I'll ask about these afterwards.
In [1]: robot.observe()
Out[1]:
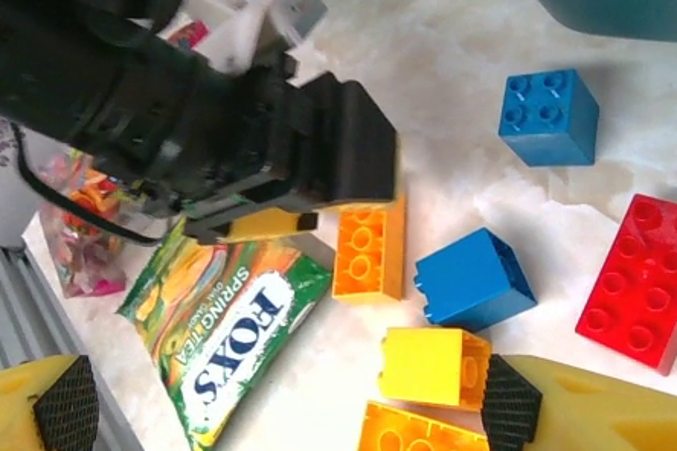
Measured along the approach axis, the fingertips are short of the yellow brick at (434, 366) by 126 mm.
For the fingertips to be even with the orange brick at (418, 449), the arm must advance 111 mm.
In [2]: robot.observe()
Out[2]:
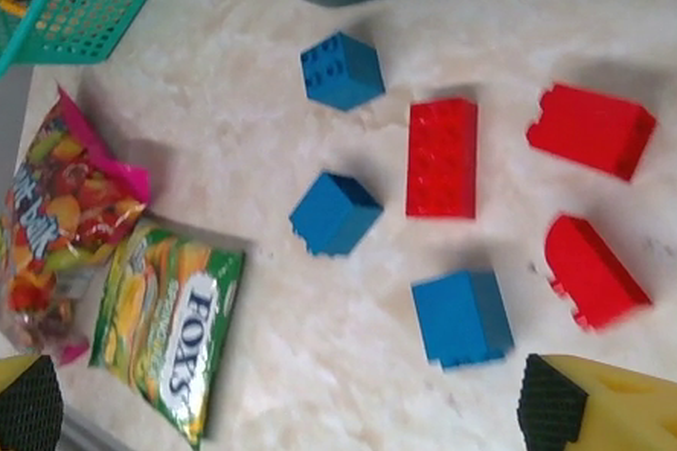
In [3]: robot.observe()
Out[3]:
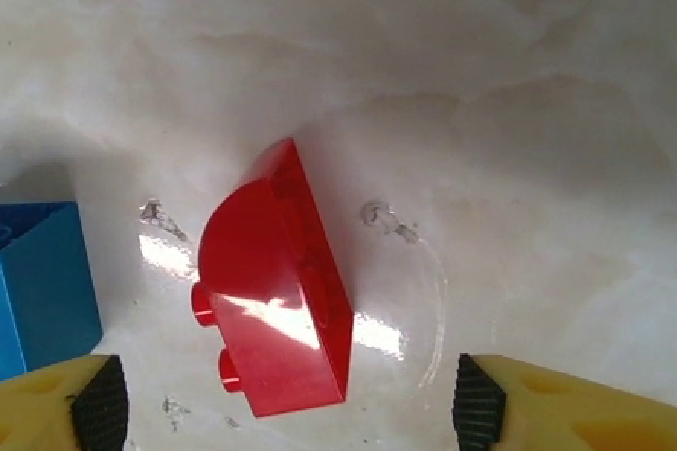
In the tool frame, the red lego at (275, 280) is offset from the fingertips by 3 mm left, 5 mm up and 20 mm forward.
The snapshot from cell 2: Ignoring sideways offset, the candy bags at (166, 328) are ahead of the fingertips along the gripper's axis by 265 mm.
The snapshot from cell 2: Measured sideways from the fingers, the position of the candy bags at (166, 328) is 86 mm left.
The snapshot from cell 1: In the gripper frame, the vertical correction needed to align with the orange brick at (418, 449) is 156 mm down.
